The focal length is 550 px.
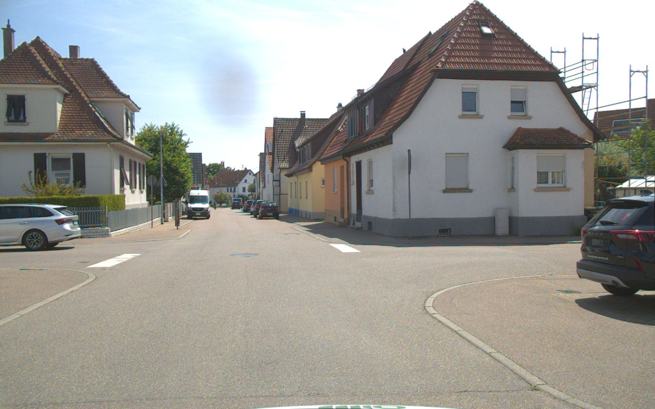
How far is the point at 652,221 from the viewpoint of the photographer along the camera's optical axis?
770cm

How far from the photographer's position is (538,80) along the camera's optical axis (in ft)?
73.9

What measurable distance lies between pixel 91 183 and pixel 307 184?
62.9 feet

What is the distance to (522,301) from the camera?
850 cm

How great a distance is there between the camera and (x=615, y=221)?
27.0 ft

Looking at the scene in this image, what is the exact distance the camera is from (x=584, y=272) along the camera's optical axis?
8767 millimetres

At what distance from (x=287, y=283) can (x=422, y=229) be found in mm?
12183

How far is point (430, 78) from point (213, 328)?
17.0 m

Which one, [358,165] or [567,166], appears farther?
[358,165]

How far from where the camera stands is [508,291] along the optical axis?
9577mm

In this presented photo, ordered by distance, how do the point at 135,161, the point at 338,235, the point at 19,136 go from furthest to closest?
1. the point at 135,161
2. the point at 19,136
3. the point at 338,235

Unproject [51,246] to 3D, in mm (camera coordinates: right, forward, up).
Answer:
(-8886, 17402, -1353)

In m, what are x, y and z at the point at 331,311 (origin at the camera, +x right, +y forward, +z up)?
(-0.02, 7.82, -1.49)

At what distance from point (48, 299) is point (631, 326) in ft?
26.9

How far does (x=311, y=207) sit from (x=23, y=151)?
20294mm

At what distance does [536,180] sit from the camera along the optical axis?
21706mm

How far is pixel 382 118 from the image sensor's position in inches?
1015

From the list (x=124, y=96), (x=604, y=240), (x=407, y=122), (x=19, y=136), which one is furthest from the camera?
(x=124, y=96)

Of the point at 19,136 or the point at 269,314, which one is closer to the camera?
the point at 269,314

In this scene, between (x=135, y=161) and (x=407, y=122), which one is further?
(x=135, y=161)

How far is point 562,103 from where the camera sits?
22767 mm

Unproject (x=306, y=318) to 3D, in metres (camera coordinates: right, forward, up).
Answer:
(-0.36, 7.31, -1.48)

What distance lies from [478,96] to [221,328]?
58.8 feet
